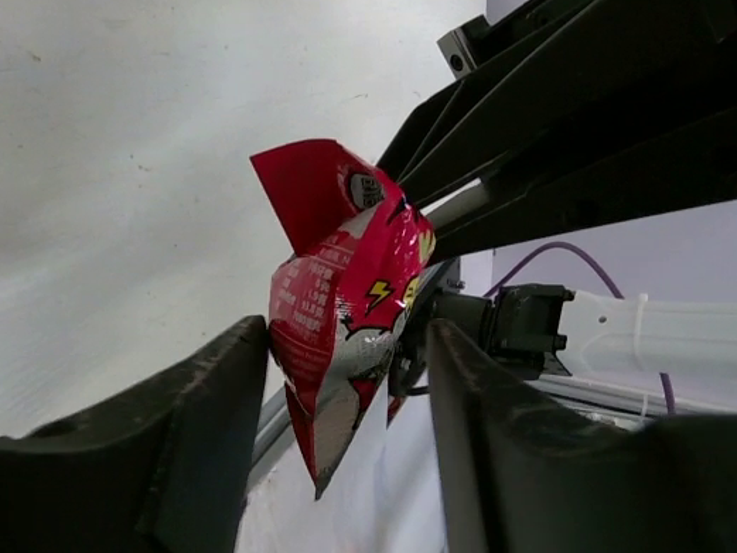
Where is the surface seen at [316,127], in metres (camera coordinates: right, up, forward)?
(-0.032, 0.091, 0.338)

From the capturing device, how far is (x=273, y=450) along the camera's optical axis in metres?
0.35

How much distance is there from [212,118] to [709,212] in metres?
0.66

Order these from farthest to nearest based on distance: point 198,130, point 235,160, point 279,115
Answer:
point 279,115
point 235,160
point 198,130

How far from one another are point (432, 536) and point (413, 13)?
682 mm

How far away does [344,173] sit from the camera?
0.392 ft

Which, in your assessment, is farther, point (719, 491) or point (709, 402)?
point (709, 402)

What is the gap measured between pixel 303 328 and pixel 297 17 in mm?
236

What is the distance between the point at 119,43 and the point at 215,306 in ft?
0.41

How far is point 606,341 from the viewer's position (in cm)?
46.8

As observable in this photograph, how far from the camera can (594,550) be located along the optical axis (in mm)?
47

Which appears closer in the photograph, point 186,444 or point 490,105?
point 186,444

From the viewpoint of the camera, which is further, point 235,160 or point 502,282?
point 502,282

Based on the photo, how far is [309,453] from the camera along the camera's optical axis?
0.13m

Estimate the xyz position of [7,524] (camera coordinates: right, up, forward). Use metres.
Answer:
(-0.031, -0.021, 0.048)

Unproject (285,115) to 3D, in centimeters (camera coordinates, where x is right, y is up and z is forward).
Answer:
(-4.6, 8.9, 30.6)

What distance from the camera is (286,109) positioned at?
0.31 m

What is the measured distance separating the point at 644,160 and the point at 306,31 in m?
0.24

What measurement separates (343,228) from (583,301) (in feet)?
1.39

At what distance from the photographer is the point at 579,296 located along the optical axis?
0.50 m

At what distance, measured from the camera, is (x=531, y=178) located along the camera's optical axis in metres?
0.15

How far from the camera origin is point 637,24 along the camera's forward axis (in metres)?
0.12

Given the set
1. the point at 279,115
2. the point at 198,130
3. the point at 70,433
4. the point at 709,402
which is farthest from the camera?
the point at 709,402
